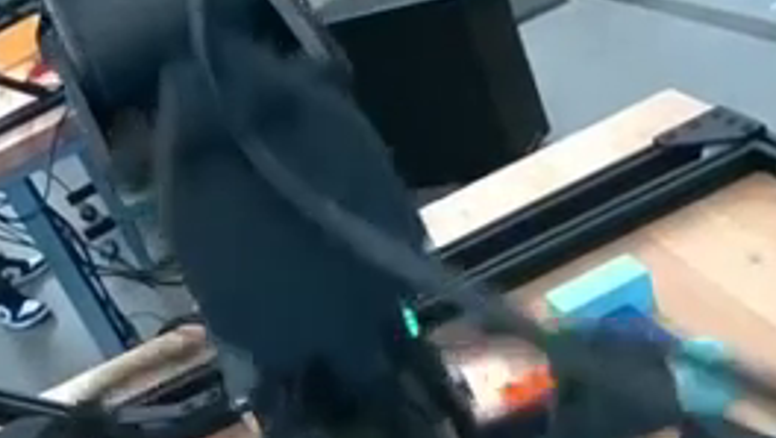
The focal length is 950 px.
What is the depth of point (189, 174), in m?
0.239
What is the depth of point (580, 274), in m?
0.675
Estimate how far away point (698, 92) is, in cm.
272.0
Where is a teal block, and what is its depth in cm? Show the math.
Pixel: (609, 289)
Opposite edges: (550, 292), (649, 285)
Size in pixels = √((649 - 550)² + (292 - 285)²) = 99 px
Actual size ≈ 6.2 cm
Distance = focal length · actual size / size in pixels = 950 · 6.2 / 99 = 59.5 cm
